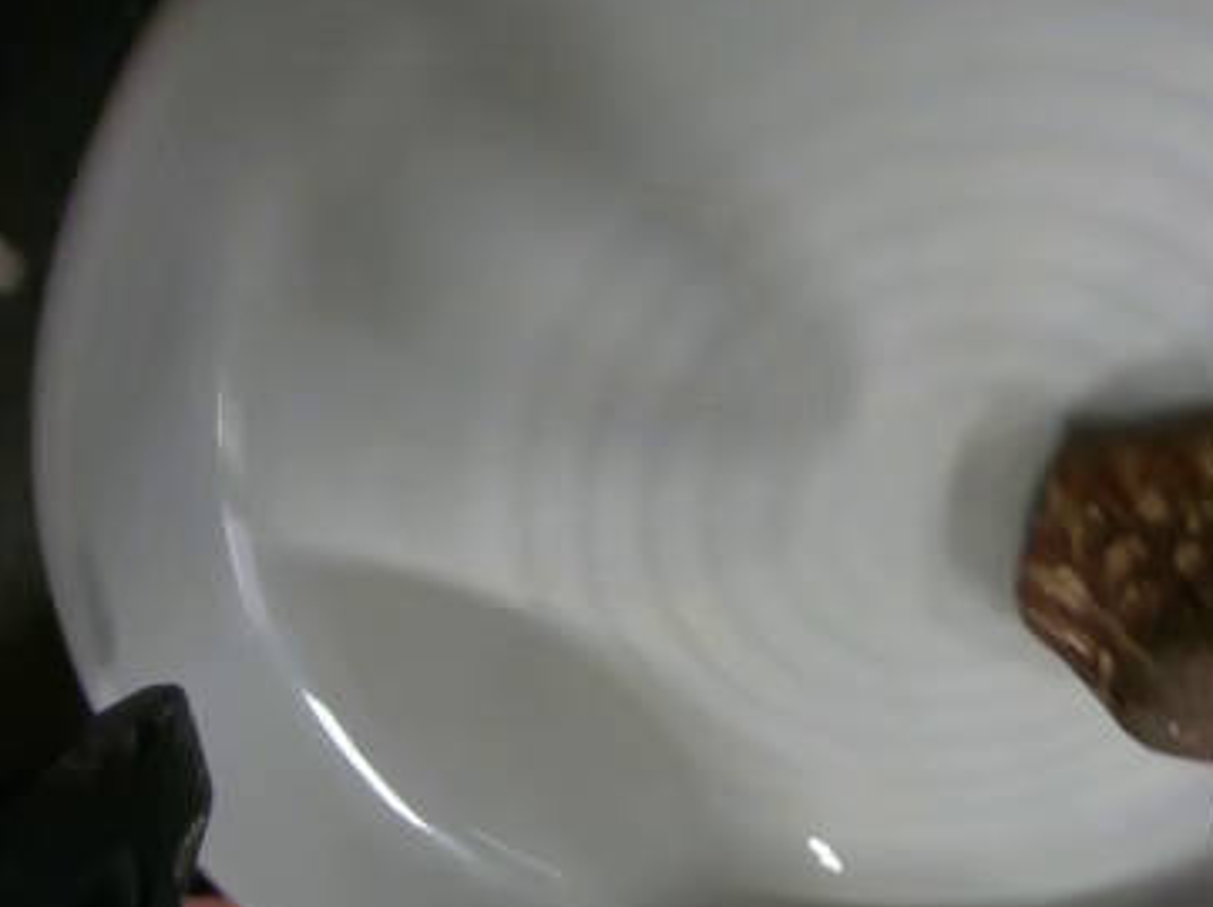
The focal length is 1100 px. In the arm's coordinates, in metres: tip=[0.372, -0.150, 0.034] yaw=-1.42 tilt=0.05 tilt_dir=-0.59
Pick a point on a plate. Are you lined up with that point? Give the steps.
Plate: at (660, 354)
Spot straight below the gripper: (707, 527)
Offset right in the image: about -0.005 m
Offset up in the image: about 0.022 m
Image right, in the arm's axes = (cos(yaw), sin(yaw)) = (cos(-1.42), sin(-1.42)) = (0.150, -0.989)
Image up, in the arm's axes = (-sin(yaw), cos(yaw)) = (0.989, 0.150)
Move = offset right * image right + offset up * image up = -0.005 * (0.150, -0.989) + 0.022 * (0.989, 0.150) = (0.021, 0.008) m
Target = tip + move = (0.372, -0.150) + (0.021, 0.008) = (0.393, -0.142) m
Distance to move = sqrt(0.021^2 + 0.008^2) = 0.022 m
Lined up (within 0.02 m)? 0.022 >= 0.02, so no
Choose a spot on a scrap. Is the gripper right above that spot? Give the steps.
Scrap: at (1177, 572)
Spot straight below the gripper: (707, 527)
Offset right in the image: about 0.047 m
Offset up in the image: about 0.004 m
Image right, in the arm's axes = (cos(yaw), sin(yaw)) = (cos(-1.42), sin(-1.42)) = (0.150, -0.989)
Image up, in the arm's axes = (-sin(yaw), cos(yaw)) = (0.989, 0.150)
Move = offset right * image right + offset up * image up = 0.047 * (0.150, -0.989) + 0.004 * (0.989, 0.150) = (0.011, -0.046) m
Target = tip + move = (0.372, -0.150) + (0.011, -0.046) = (0.383, -0.196) m
Distance to move = sqrt(0.011^2 + (-0.046)^2) = 0.047 m
Lined up (within 0.02 m)? 0.047 >= 0.02, so no
